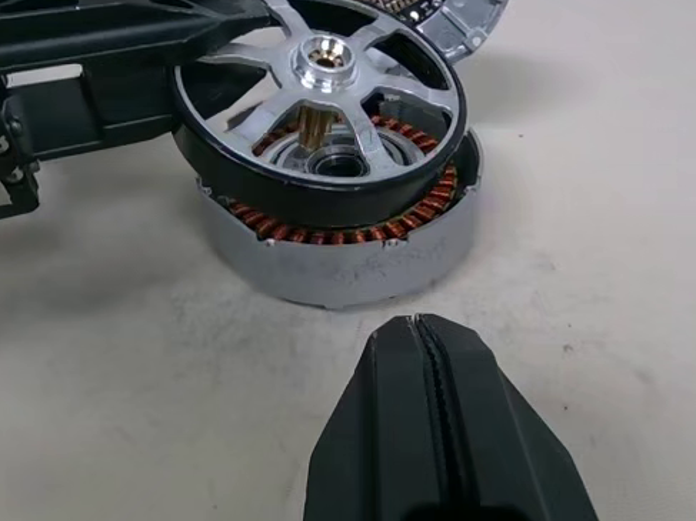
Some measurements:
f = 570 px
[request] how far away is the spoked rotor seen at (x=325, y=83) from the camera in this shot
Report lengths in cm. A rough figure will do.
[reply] 15 centimeters
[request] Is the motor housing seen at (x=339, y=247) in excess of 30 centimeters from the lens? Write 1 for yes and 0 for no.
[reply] 0
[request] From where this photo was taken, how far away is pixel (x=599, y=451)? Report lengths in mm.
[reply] 136 millimeters
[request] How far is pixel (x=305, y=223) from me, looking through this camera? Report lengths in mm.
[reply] 151 millimeters
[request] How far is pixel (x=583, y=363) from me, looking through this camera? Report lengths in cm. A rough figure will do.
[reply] 16 centimeters
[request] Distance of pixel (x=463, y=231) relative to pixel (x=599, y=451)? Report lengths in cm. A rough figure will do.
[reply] 7 centimeters
